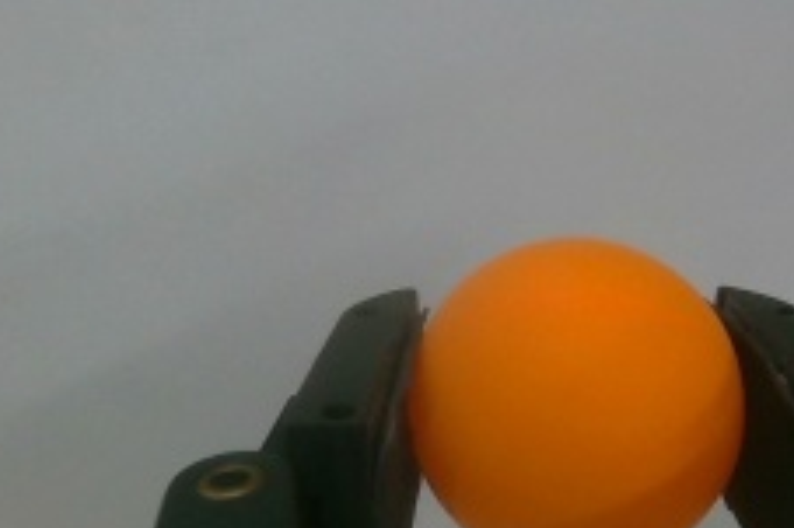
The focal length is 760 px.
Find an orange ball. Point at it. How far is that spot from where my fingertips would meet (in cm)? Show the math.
Where the fingertips would meet: pixel (558, 354), depth ~ 11.4 cm
Orange ball: pixel (578, 400), depth ~ 7.0 cm
Forward = object depth - fingertip depth = 7.0 - 11.4 = -4.4 cm
Right of the fingertips ~ -0.2 cm
Down from the fingertips ~ 0.1 cm
Straight-line distance = sqrt(forward**2 + right**2 + down**2) = sqrt((-4.4)**2 + (-0.2)**2 + 0.1**2) = 4.4 cm
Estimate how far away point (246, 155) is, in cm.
21.3
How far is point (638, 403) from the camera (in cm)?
7.0
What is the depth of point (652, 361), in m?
0.071
